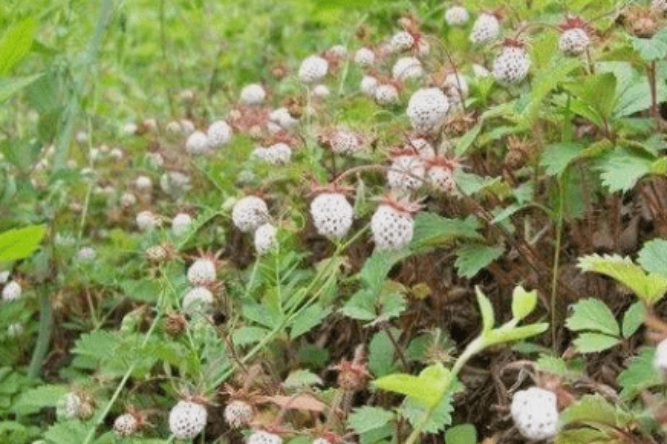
Range to the green leaf near (626, 274)? [inches]
Answer: 18.7
